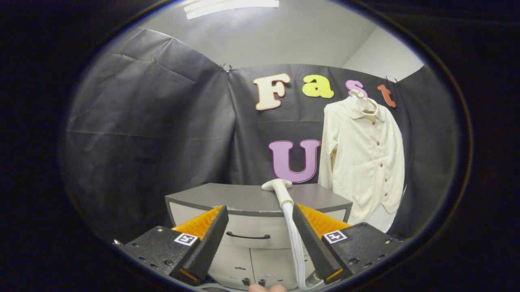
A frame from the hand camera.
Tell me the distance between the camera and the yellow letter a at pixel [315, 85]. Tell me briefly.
Looks like 79.7 cm.
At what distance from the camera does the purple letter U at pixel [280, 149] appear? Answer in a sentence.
The camera is 79.4 cm from the purple letter U at pixel [280, 149].
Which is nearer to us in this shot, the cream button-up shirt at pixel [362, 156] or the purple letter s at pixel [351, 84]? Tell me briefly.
The cream button-up shirt, I think.
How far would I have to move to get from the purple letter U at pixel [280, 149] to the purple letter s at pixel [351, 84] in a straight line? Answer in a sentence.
They're about 85.7 cm apart.
